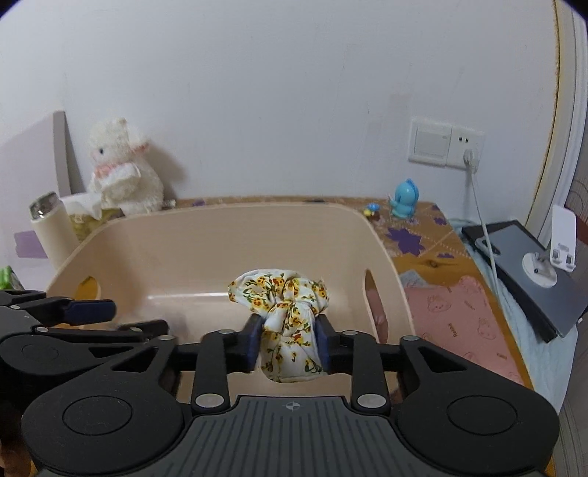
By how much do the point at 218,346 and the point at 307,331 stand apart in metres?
0.055

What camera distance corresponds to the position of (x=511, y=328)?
34.8 centimetres

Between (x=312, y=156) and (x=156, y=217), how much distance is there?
33.9 centimetres

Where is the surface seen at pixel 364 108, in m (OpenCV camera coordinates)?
(0.134, -0.278, 0.442)

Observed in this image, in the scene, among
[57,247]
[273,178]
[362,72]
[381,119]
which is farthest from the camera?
[273,178]

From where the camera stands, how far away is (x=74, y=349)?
0.088 m

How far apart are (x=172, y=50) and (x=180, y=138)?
0.190m

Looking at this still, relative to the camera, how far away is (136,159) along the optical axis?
0.451 meters

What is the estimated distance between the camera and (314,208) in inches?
10.83

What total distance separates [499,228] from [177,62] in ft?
2.543

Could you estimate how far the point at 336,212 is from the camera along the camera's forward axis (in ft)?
0.886

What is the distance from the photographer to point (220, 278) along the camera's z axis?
1.071ft

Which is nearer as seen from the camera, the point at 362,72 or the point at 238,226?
the point at 238,226

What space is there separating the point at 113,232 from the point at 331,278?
26.2cm

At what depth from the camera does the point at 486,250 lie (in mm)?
447

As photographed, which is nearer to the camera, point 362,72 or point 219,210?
point 219,210

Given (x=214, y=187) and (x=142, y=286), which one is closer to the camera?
(x=142, y=286)

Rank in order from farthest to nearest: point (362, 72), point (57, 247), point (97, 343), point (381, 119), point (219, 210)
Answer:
1. point (381, 119)
2. point (362, 72)
3. point (57, 247)
4. point (219, 210)
5. point (97, 343)

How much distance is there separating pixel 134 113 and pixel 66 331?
1.773 feet

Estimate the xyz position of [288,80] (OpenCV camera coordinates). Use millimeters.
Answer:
(-7, -320, 419)

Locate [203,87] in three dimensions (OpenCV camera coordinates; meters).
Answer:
(-0.168, -0.324, 0.429)

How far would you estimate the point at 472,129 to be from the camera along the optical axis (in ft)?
1.422

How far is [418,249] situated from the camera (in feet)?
1.337
